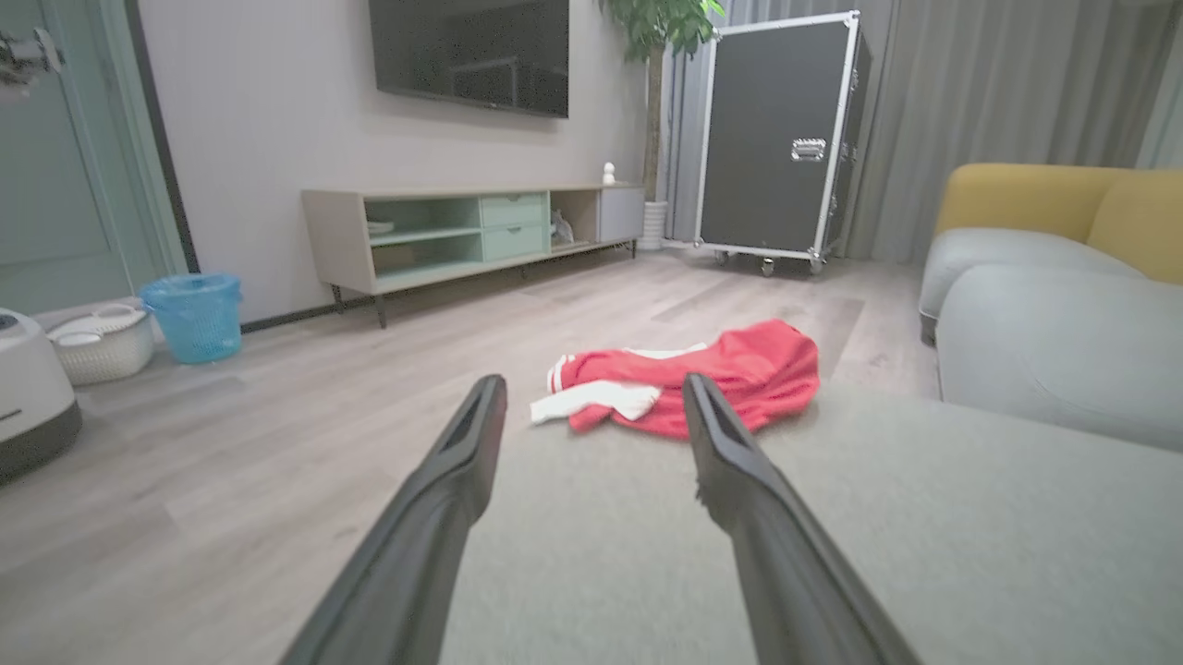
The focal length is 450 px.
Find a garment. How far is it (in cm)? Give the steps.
Position in the image: (762, 356)
Edge pixels: (531, 415), (817, 365)
Span in pixels = sqrt((817 - 531)^2 + (415 - 365)^2) = 290 px
True span ≈ 27.3 cm
Distance from the camera = focal length * true span / span in pixels = 450 * 27.3 / 290 = 42.4 cm
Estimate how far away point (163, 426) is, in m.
1.061
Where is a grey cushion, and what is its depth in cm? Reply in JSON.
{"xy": [1057, 338], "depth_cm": 67.5}
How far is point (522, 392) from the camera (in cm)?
125.5
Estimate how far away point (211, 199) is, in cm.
146.5
